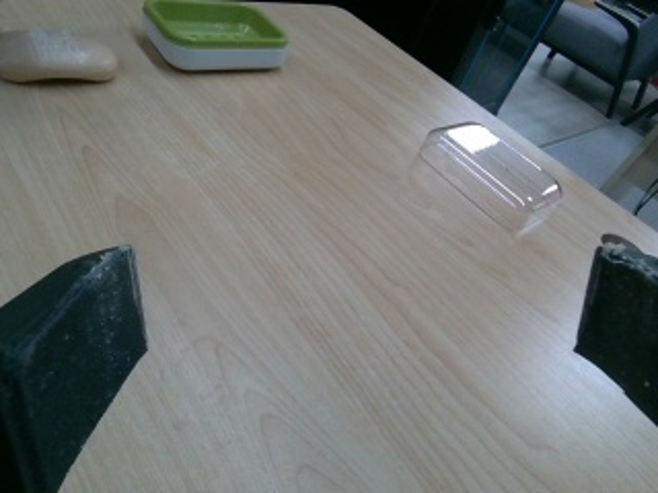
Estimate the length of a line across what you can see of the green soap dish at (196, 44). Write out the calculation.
Real size ≈ 13.7 cm
Edge pixels: (147, 34), (282, 34)
Size in pixels = 282 - 147 = 135 px
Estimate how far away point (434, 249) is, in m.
0.35
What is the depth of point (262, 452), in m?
0.21
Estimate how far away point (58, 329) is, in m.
0.06
